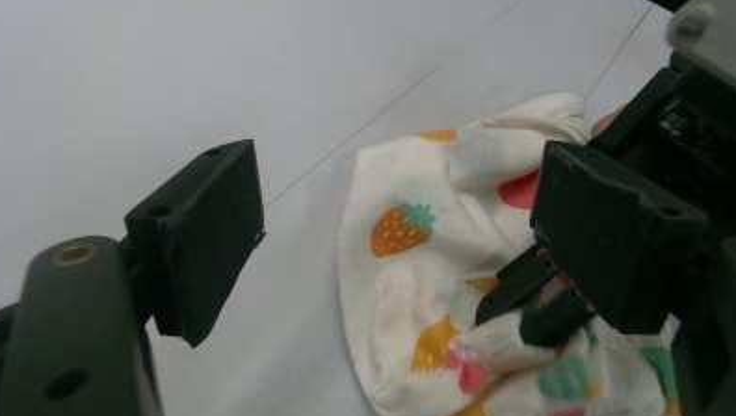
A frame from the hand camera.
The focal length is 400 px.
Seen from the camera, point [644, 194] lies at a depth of 3.0 inches.
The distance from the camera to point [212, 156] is 3.7 inches.
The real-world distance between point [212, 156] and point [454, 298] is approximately 5.0 inches.
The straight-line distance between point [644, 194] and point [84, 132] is 8.8 inches.
